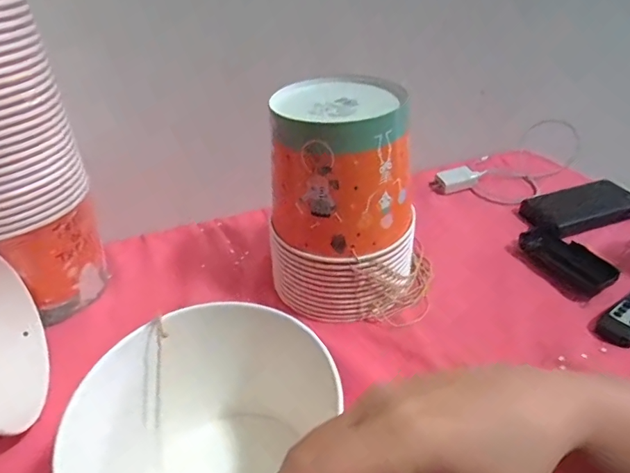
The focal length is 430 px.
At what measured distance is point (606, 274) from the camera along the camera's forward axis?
50.8 cm

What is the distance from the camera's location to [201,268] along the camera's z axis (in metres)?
0.54

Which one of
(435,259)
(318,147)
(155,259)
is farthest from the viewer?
(435,259)

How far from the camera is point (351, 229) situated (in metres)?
0.40

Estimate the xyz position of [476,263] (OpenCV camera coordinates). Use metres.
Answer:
(0.229, 0.038, 0.610)

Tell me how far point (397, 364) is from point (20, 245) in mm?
395

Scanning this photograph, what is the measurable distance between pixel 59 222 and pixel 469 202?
1.798 ft

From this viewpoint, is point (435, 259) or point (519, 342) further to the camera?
point (435, 259)

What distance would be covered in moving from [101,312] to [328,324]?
0.28 meters

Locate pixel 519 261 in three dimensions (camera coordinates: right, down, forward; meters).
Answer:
(0.256, 0.032, 0.535)

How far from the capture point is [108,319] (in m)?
0.51

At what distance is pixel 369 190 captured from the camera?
1.280 ft

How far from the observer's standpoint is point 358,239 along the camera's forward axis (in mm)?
409

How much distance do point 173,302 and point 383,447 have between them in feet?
1.32

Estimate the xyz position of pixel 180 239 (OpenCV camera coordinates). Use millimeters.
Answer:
(-189, 4, 605)

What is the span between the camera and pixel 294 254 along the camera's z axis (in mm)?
442

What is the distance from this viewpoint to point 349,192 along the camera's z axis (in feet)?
1.26

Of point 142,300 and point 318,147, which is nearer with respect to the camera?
point 318,147

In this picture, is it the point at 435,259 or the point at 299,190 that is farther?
the point at 435,259

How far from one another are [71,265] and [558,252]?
582mm

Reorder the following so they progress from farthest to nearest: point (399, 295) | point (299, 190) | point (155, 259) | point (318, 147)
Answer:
point (155, 259) → point (399, 295) → point (299, 190) → point (318, 147)

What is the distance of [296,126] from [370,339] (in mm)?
229

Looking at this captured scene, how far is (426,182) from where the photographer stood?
695mm
